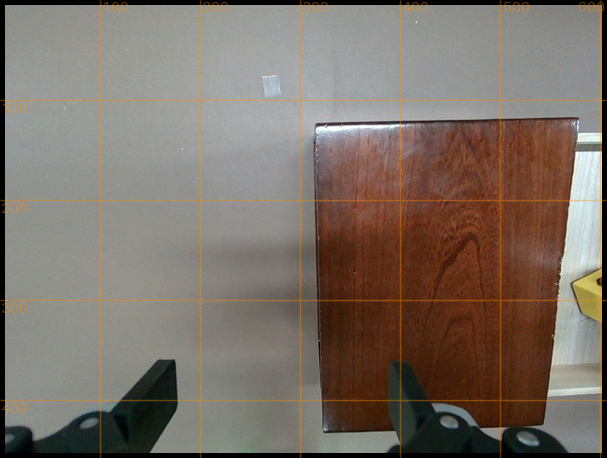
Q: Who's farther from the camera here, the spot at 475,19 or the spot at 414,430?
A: The spot at 475,19 is further away.
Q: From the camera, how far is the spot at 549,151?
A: Depth: 0.352 meters.
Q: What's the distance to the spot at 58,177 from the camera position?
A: It's about 0.562 meters away.
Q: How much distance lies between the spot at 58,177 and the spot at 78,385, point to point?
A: Straight line: 0.365 meters.
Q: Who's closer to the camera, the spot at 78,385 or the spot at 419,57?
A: The spot at 419,57 is closest.
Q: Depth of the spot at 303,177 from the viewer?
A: 0.563 meters or so.
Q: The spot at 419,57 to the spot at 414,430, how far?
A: It's about 0.541 meters.
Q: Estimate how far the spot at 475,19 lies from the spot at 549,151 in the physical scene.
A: I get 0.282 meters.
